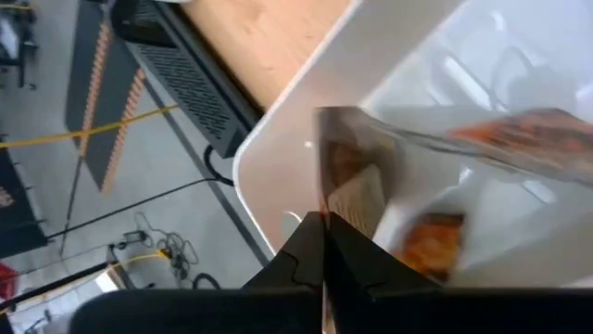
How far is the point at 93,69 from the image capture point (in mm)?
2404

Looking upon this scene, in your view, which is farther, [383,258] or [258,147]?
[258,147]

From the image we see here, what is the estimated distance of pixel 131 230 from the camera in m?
2.54

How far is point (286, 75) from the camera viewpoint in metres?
0.24

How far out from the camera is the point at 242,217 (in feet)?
5.31

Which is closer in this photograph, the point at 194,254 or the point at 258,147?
the point at 258,147

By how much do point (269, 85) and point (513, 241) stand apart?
8.00 inches

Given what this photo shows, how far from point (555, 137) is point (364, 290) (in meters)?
0.15

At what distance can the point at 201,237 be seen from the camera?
1.90 meters

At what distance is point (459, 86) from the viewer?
167mm

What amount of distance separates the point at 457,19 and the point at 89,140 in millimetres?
3279

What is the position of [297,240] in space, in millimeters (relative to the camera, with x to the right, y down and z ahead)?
(0, 18, 75)

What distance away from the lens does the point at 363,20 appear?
0.13m

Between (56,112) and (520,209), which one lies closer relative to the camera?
(520,209)

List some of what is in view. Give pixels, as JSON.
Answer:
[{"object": "brown-orange packet", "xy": [366, 181]}]

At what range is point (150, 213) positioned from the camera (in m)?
2.27

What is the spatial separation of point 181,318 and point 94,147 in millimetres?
3225

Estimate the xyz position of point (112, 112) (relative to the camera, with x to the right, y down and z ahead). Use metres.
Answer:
(-1.466, -0.453, 2.344)
